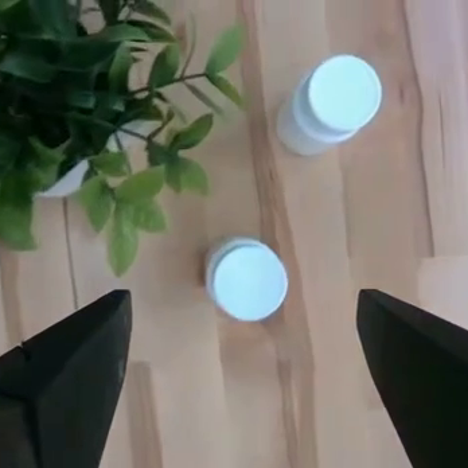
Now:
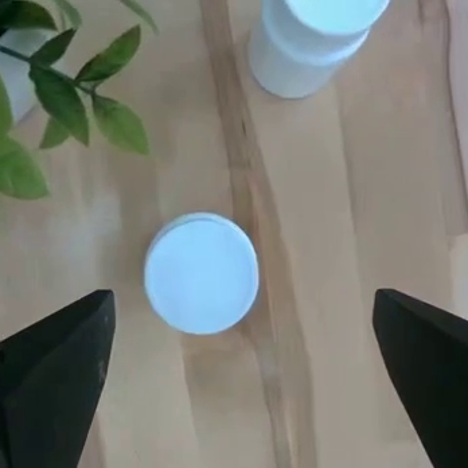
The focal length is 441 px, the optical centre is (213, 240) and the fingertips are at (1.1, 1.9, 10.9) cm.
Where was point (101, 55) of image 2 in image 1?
[184, 132]
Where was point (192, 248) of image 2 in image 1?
[247, 264]
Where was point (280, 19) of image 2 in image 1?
[305, 112]
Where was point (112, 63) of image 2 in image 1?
[193, 138]
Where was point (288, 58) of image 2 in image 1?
[308, 135]
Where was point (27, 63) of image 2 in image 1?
[145, 141]
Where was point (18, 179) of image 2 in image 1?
[148, 219]
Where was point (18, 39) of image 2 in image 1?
[139, 126]
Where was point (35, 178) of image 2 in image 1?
[159, 218]
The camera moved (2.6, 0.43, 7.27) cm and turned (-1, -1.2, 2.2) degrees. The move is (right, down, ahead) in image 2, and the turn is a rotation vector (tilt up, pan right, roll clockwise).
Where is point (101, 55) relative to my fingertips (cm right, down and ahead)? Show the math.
In image 1: (184, 132)
Lens distortion: small
Corrected for the turn = (184, 132) rotated by (1, 1.2, -2.2) degrees = (189, 125)
Shift in x = 189 − 101 = 88 px
Pixels from centre = 189 − 213 = -24 px
Depth = (focal length × move right − pixels from centre × move ahead) / shift = (441 × 2.6 − (-24) × 7.27) / 88 = (1146.6 − (-174.48)) / 88 = 1321.08 / 88 = 15.0 cm
Right of the camera = (x − centre x) × depth / focal length = (101 − 213) × 15.0 / 441 = -3.8 cm
Down from the camera = (y − centre y) × depth / focal length = (55 − 240) × 15.0 / 441 = -6.3 cm
Offset = (right, down, depth) − fingertips = (-3.8, -6.3, 15.0) − (1.1, 1.9, 10.9) = (-4.9, -8.2, 4.1) cm
Between the fingers? no
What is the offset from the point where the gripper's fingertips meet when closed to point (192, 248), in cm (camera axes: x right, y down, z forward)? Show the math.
In image 1: (247, 264)
Lens distortion: small
Corrected for the turn = (247, 264) rotated by (1, 1.2, -2.2) degrees = (257, 255)
Shift in x = 257 − 192 = 65 px
Pixels from centre = 257 − 213 = 44 px
Depth = (focal length × move right − pixels from centre × move ahead) / shift = (441 × 2.6 − 44 × 7.27) / 65 = (1146.6 − 319.88) / 65 = 826.72 / 65 = 12.7 cm
Right of the camera = (x − centre x) × depth / focal length = (192 − 213) × 12.7 / 441 = -0.6 cm
Down from the camera = (y − centre y) × depth / focal length = (248 − 240) × 12.7 / 441 = 0.2 cm
Offset = (right, down, depth) − fingertips = (-0.6, 0.2, 12.7) − (1.1, 1.9, 10.9) = (-1.7, -1.7, 1.8) cm
Between the fingers? no
